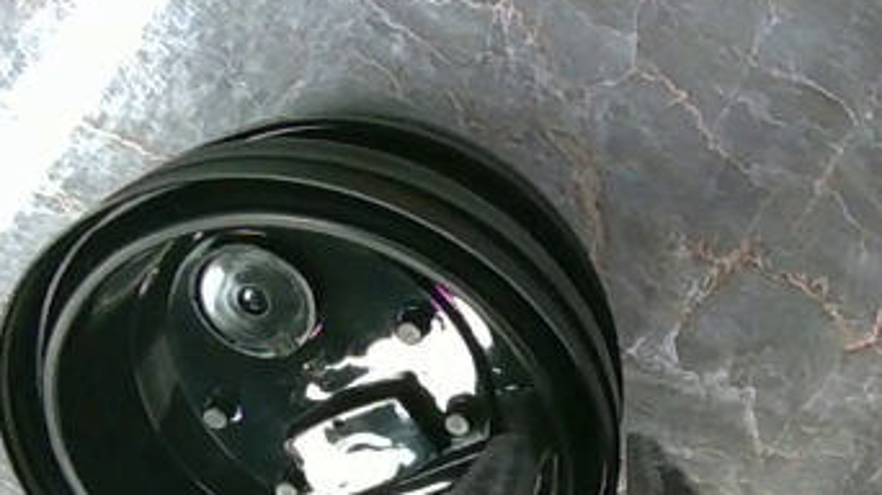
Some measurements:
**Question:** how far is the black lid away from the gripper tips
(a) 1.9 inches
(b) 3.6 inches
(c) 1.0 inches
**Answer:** (a) 1.9 inches

